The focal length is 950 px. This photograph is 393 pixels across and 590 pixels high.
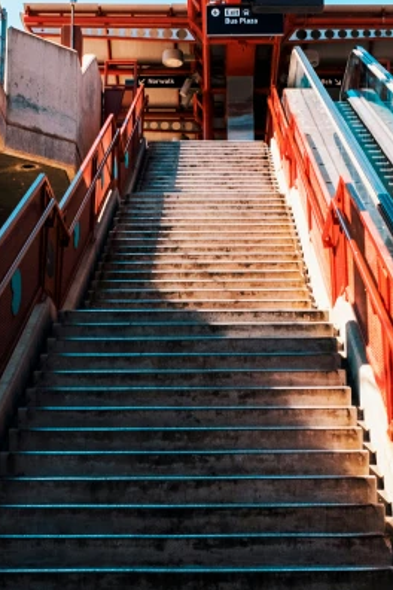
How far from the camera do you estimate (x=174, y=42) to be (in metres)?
26.0

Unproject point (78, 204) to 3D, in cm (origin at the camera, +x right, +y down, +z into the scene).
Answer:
(-116, -88, 937)

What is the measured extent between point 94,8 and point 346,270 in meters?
19.9

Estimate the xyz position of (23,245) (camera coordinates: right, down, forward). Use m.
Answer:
(-1.24, -0.36, 6.87)

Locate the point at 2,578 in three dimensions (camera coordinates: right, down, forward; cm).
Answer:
(-93, 136, 464)

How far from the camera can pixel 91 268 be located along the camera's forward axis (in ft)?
31.6

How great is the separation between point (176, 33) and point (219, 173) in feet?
40.1

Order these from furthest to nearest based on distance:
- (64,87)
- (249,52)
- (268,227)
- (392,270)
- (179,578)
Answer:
1. (249,52)
2. (64,87)
3. (268,227)
4. (392,270)
5. (179,578)

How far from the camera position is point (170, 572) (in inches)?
180

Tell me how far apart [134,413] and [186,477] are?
84 centimetres

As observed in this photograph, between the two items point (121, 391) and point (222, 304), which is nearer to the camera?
point (121, 391)

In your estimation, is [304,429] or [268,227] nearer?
[304,429]

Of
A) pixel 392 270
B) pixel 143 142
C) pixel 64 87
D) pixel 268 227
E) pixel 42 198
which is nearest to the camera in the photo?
pixel 392 270

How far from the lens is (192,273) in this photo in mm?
9308

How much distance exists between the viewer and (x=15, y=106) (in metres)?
11.9

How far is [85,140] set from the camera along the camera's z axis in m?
14.6

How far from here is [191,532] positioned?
5.01 meters

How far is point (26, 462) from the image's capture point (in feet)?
18.4

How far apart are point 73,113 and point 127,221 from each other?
2579 mm

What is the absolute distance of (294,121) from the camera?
12.1 m

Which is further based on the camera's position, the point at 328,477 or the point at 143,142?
the point at 143,142

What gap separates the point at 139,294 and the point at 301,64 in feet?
34.3

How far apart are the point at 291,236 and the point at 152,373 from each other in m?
4.45
